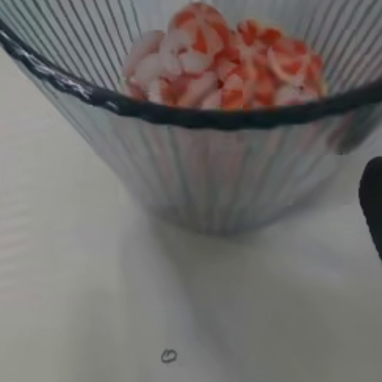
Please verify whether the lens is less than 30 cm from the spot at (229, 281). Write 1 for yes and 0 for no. 1
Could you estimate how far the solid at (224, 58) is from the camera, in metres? 0.163 m
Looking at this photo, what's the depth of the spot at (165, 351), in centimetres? 15.9 cm
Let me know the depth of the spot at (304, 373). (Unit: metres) 0.158 m
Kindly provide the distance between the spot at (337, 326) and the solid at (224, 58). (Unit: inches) 3.5 in
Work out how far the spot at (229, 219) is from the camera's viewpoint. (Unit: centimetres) 14.3 cm
